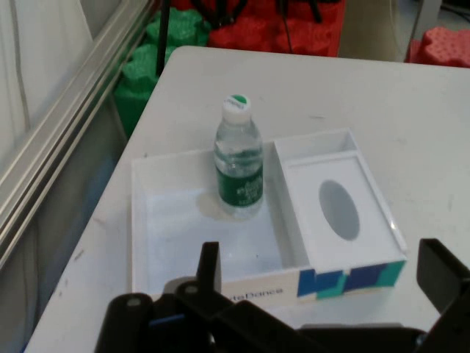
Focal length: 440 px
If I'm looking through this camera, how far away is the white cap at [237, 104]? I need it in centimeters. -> Somewhere near 48.6 cm.
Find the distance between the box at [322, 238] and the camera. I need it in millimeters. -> It's 500 mm away.
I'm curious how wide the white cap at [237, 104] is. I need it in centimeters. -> My estimate is 3.1 cm.
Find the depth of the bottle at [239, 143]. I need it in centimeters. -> Approximately 51.2 cm.
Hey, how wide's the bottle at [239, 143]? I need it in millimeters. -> 58 mm
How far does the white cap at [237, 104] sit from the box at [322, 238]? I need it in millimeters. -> They're about 177 mm apart.
